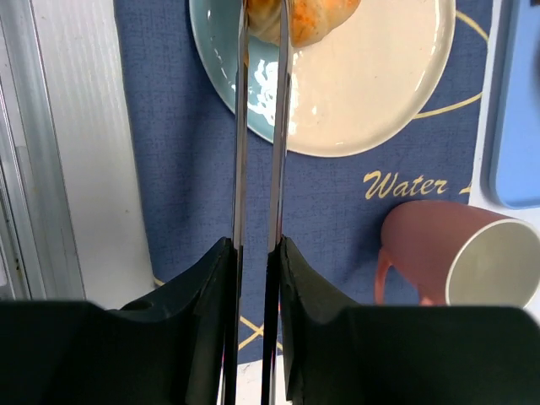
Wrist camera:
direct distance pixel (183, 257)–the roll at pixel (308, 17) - 20cm
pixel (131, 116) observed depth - 24cm
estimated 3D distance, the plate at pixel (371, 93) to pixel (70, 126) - 23cm
